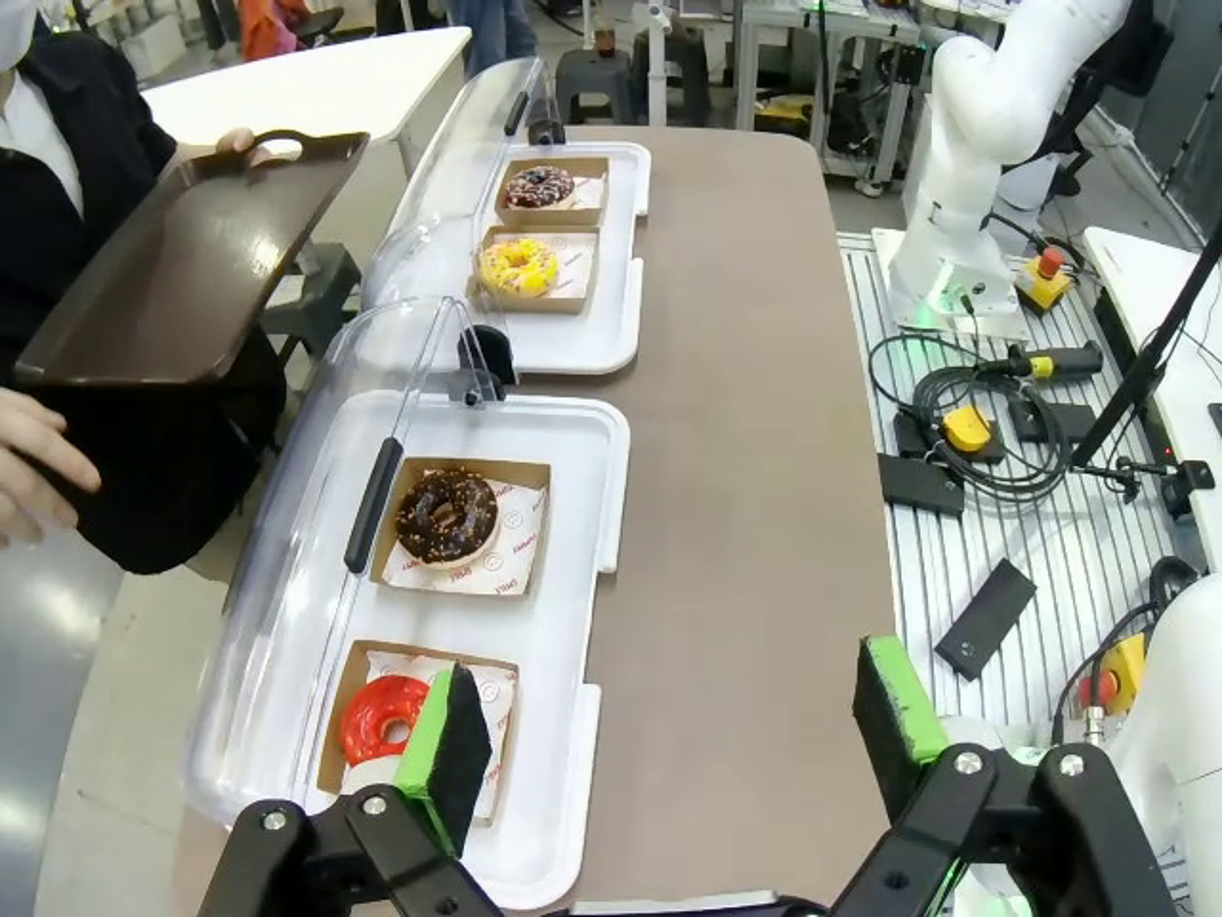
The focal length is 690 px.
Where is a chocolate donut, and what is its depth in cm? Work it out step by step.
Position in the image: (447, 514)
Endpoints: (410, 554), (484, 479)
Span in pixels = sqrt((484 - 410)**2 + (554 - 479)**2) = 105 px
Actual span ~ 9.3 cm
Depth = focal length * actual span / span in pixels = 690 * 9.3 / 105 = 61.1 cm
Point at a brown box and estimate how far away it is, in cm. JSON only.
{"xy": [583, 167], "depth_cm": 91.7}
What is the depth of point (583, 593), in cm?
57.2
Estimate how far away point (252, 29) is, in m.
2.57
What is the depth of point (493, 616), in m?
0.57
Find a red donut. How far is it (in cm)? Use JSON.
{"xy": [392, 698], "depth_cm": 50.0}
